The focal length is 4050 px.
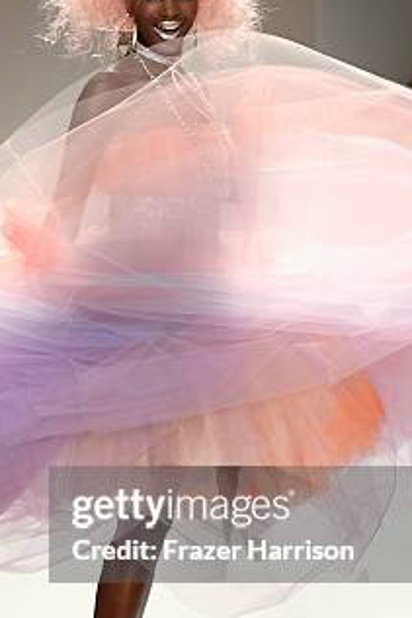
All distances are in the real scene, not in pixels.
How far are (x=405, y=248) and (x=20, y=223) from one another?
469 millimetres

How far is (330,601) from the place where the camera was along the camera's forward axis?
21.6 feet

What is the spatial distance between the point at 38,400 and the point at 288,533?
1.35 feet

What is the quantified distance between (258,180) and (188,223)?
0.14m

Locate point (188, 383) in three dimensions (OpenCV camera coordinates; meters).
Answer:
(-0.02, 0.08, 4.62)

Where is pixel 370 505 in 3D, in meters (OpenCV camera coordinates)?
(0.20, 0.24, 4.90)

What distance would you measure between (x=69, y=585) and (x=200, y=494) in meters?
2.12

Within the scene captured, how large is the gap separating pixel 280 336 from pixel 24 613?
1800mm

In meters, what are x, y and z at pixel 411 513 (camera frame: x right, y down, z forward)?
(0.32, 0.32, 6.40)

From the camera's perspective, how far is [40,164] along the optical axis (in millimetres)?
4984

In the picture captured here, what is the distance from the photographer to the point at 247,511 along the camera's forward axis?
15.8 ft

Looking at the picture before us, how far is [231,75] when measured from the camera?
4.96 meters

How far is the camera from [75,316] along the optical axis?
4.71 meters

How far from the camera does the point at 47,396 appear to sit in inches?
183

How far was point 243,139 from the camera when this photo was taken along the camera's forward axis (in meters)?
4.89

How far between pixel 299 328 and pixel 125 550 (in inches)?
13.2

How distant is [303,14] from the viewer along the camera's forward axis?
1682 cm

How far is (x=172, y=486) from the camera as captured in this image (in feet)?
15.3
